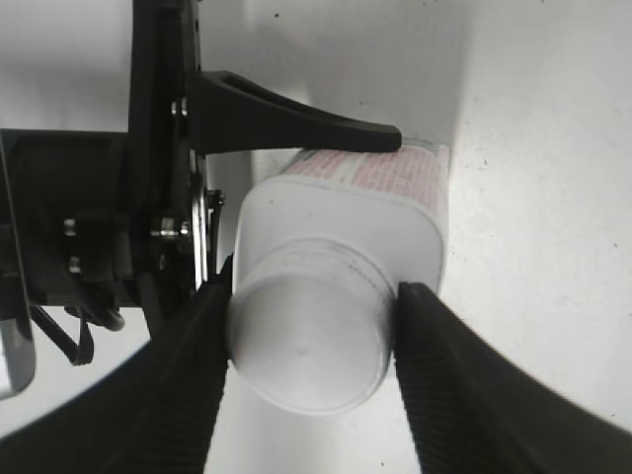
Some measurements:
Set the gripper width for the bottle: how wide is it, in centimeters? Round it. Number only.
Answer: 5
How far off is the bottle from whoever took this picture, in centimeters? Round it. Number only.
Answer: 12
